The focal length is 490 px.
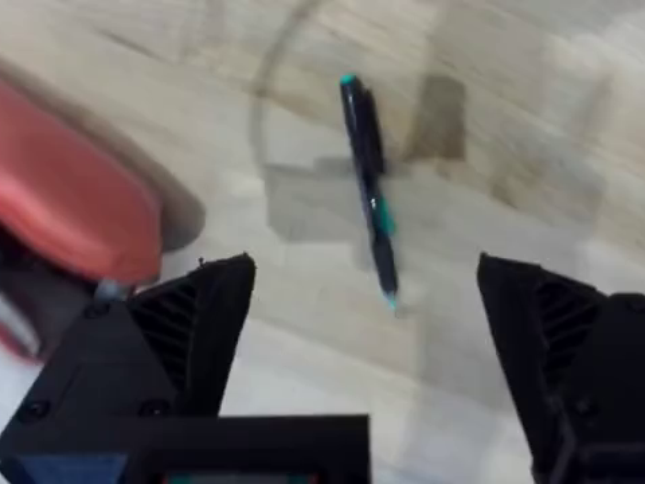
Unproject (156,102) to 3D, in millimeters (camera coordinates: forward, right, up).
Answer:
(284, -93, 79)

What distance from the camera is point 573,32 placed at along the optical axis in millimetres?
244

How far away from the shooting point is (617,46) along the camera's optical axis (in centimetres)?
24.4

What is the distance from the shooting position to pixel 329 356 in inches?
13.36

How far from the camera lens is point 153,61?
27.6cm

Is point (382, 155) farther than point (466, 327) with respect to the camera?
No

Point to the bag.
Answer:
(47, 202)

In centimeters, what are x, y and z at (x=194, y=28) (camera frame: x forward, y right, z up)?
(26.7, -6.8, 11.4)

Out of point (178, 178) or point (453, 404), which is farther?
point (453, 404)

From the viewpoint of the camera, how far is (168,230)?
31.5 centimetres

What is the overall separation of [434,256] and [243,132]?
0.136m

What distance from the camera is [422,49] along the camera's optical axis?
256mm

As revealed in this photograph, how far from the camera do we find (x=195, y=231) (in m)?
0.313

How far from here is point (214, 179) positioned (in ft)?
0.979

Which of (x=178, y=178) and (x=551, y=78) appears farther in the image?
(x=178, y=178)

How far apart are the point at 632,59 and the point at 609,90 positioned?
1.8cm

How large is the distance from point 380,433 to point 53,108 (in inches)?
11.85

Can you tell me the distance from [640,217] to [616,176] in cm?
3.1
